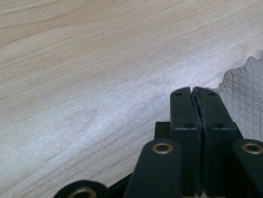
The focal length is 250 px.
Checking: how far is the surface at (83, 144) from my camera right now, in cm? 10.9 cm
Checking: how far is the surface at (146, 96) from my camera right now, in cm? 11.6 cm
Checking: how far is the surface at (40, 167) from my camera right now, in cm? 10.7 cm
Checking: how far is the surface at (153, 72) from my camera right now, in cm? 12.0 cm
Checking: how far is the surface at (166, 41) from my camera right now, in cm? 12.6 cm
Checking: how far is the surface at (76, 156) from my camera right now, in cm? 10.8 cm
